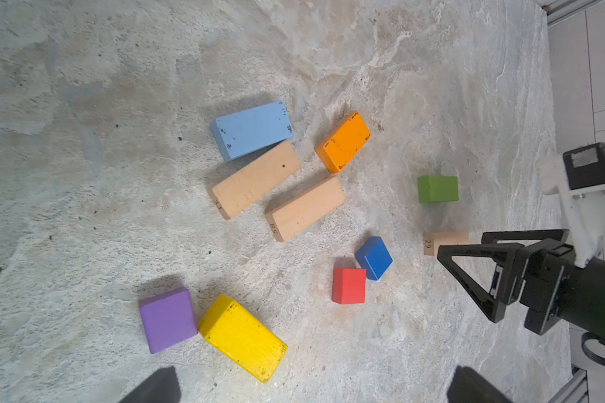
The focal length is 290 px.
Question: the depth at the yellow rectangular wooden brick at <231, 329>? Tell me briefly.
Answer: Approximately 7.7 inches.

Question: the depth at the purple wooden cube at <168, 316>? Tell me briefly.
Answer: Approximately 7.4 inches.

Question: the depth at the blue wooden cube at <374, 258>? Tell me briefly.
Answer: Approximately 11.4 inches.

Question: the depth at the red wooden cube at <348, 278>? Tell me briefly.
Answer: Approximately 10.7 inches.

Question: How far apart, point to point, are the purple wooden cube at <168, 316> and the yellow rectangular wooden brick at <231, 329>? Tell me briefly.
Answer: Estimated: 1.6 inches.

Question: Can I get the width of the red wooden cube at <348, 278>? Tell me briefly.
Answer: 1.2 inches wide.

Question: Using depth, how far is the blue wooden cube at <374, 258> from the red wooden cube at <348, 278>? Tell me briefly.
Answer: Looks like 1.4 inches.

